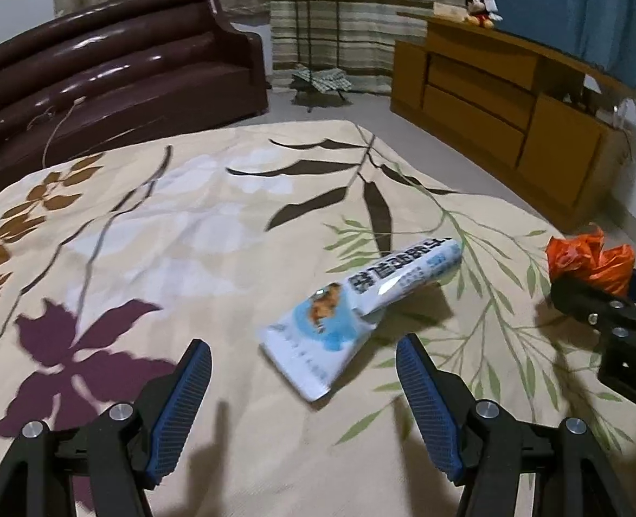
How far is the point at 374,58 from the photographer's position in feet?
6.559

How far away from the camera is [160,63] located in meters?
1.665

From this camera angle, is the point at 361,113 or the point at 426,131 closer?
the point at 426,131

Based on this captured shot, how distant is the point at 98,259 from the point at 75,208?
129 mm

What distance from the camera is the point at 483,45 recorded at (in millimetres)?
1109

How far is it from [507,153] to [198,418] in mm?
1567

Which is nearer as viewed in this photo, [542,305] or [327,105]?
[542,305]

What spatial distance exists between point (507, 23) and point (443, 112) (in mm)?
748

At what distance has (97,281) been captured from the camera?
0.176 metres

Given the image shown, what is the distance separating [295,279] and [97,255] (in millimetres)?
138

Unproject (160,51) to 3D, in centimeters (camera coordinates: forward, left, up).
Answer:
(166.6, 100.0, 134.4)

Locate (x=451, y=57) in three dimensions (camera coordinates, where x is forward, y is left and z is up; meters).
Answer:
(1.311, -0.658, 0.974)

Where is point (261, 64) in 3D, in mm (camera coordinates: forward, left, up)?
(1717, 326, 1149)

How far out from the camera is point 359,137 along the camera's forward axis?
1.190 feet

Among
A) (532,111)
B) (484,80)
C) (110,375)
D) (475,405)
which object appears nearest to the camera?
(475,405)

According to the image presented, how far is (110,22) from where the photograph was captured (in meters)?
1.419

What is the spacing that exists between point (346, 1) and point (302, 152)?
2.124 meters

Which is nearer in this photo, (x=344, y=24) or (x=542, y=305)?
(x=542, y=305)

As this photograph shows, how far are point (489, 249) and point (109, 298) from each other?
0.784 ft

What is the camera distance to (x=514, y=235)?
208 millimetres

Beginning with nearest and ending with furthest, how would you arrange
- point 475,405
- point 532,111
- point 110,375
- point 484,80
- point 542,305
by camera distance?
point 475,405
point 110,375
point 542,305
point 532,111
point 484,80

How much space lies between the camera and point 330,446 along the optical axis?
118 millimetres

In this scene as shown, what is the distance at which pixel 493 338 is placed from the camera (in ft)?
0.501
